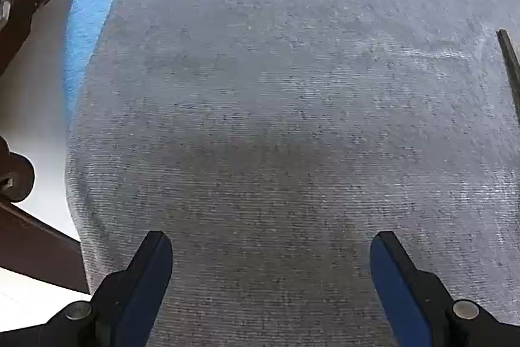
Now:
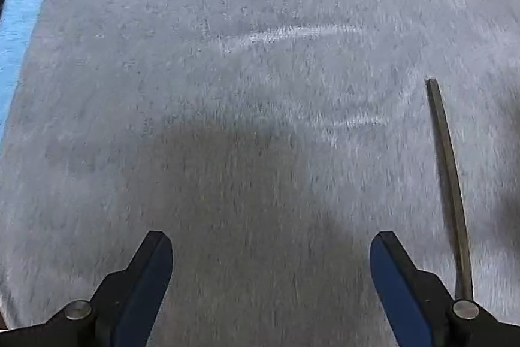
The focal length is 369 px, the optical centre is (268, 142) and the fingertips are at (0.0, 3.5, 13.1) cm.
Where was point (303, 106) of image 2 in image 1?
[396, 38]
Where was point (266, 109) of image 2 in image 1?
[364, 37]
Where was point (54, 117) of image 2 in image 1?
[154, 34]
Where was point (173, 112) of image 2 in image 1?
[277, 35]
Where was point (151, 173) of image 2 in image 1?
[258, 81]
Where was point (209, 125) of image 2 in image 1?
[313, 45]
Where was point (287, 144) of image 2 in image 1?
[384, 67]
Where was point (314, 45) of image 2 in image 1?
out of view
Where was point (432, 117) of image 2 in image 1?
[506, 60]
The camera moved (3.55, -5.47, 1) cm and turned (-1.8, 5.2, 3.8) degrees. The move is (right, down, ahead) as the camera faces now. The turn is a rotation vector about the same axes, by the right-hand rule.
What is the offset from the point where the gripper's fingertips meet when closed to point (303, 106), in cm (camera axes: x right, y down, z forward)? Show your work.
Match in image 1: (396, 38)
Lens distortion: too large to triangulate
Depth by eye: about 20.5 cm
Right of the camera = (x - centre x) * depth / focal length = (303 - 268) * 20.5 / 369 = 1.9 cm
Down from the camera = (y - centre y) * depth / focal length = (106 - 142) * 20.5 / 369 = -2.0 cm
From the fingertips = (right, down, depth) - fingertips = (1.9, -2.0, 20.5) - (0.0, 3.5, 13.1) = (1.9, -5.5, 7.4) cm
Between the fingers? no
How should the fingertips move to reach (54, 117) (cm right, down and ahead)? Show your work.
Match in image 1: (154, 34)
Lens distortion: noticeable, but triangulation still works here
With the camera's turn undone = (154, 34) rotated by (1.8, -5.2, -3.8) degrees = (107, 27)
Parallax in y = 27 - 117 = -90 px
Pixels from centre = 27 - 142 = -115 px
Depth = (focal length * move down - pixels from centre * move ahead) / parallax = (369 * (-5.47) - (-115) * 1) / (-90) = (-2018.43 - (-115)) / (-90) = -1903.43 / (-90) = 21.1 cm
Right of the camera: about -14.0 cm
Down from the camera: about -1.7 cm
From the fingertips = (right, down, depth) - fingertips = (-14.0, -1.7, 21.1) - (0.0, 3.5, 13.1) = (-14.0, -5.2, 8.0) cm
Between the fingers? no
